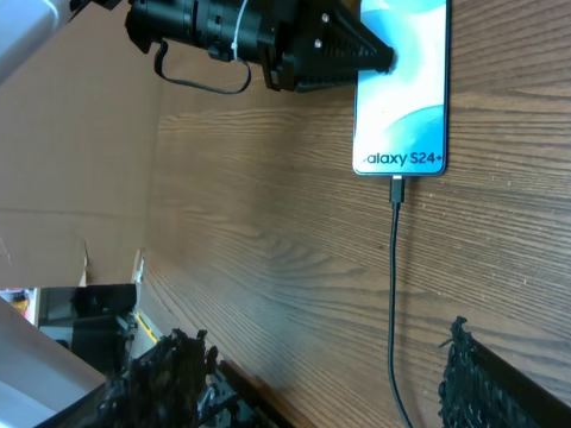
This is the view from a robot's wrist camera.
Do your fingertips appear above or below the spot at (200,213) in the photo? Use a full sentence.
The fingertips appear below the spot at (200,213) in the photo.

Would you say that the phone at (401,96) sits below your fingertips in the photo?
No.

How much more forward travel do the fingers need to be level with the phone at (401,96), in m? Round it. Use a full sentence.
Along the tool axis, the phone at (401,96) sits beyond the tool tip by 0.27 m.

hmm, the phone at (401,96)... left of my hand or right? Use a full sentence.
The side of the gripper that the phone at (401,96) is on is the right.

